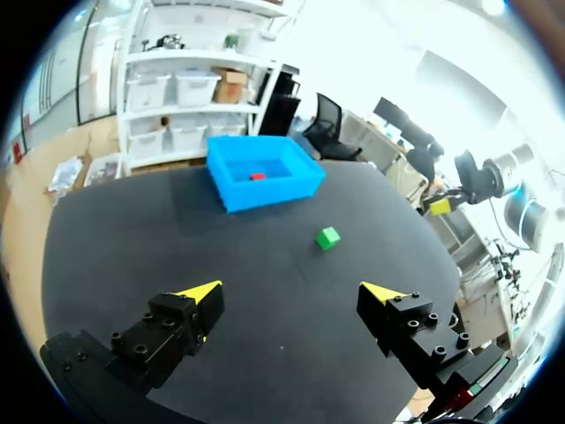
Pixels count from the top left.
Quick one: the spot at pixel (136, 172) nearer the lens than the spot at pixel (380, 202)? Return a boolean.

False

Quick one: the spot at pixel (145, 193) nearer the lens than the spot at pixel (247, 346)? Return a boolean.

False

Quick one: the spot at pixel (251, 356) nearer the lens than the spot at pixel (278, 115)? Return a boolean.

True

For the log: distance between the spot at pixel (380, 202) and the spot at pixel (136, 172)? No need to be exact. Answer in a sentence.

The vector from the spot at pixel (380, 202) to the spot at pixel (136, 172) has a length of 1659 mm.

Say the depth of the spot at pixel (429, 293). No need to be exact. Answer in a sentence.

The depth at the spot at pixel (429, 293) is 383 mm.

